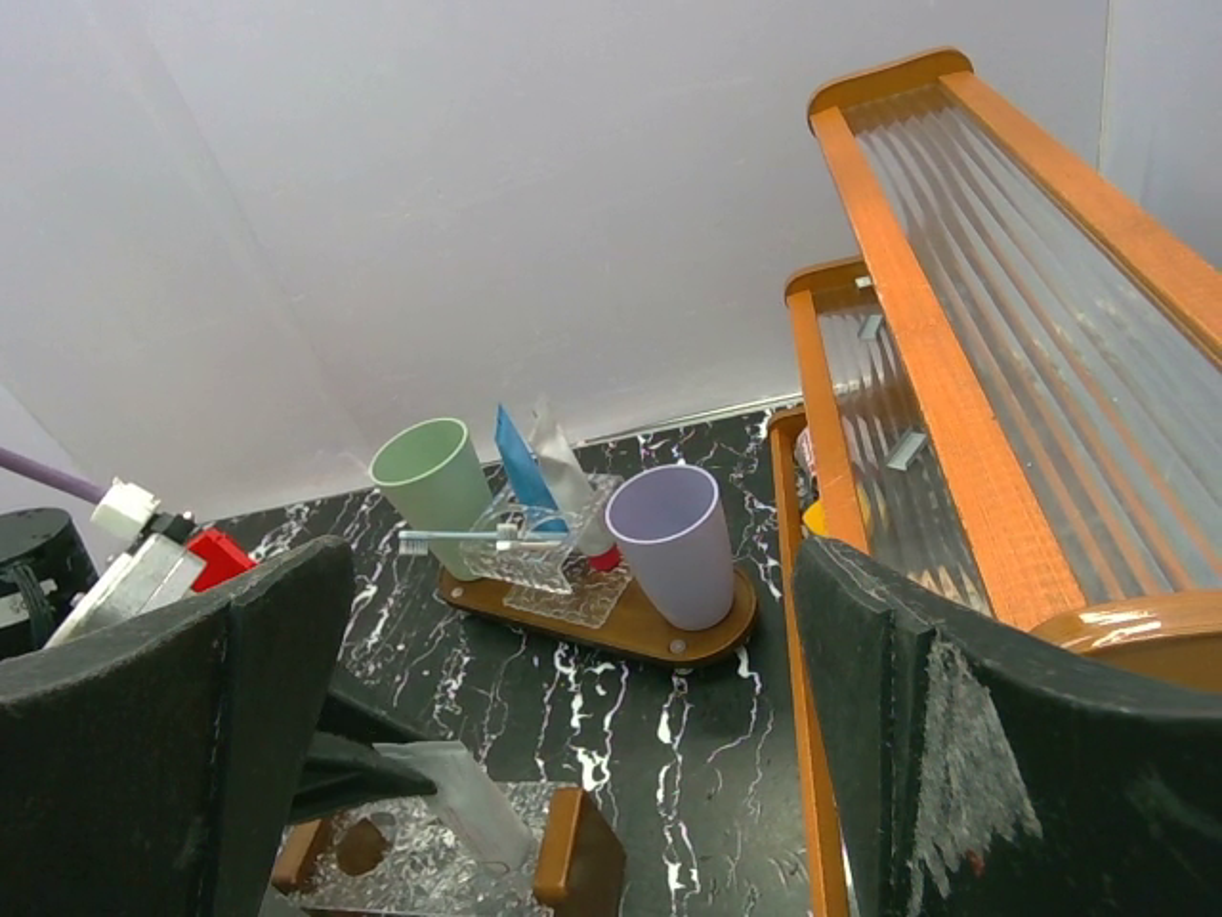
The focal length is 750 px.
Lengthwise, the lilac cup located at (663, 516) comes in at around 11.7 cm.
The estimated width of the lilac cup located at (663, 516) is 7.0 cm.
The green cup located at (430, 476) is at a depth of 58.5 cm.
